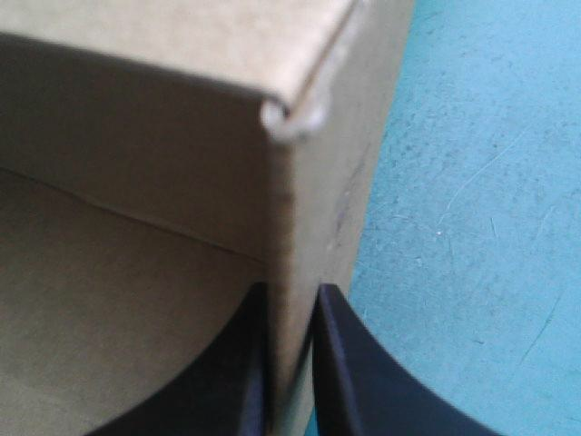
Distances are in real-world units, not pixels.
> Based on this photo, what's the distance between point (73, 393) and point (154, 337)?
~0.041 m.
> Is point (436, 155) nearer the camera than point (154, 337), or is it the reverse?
Point (154, 337).
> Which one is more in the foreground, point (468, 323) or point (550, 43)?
Point (468, 323).
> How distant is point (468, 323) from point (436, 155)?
~0.102 m.
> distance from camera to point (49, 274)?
~0.223 m.
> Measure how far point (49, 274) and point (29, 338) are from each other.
~0.030 m.
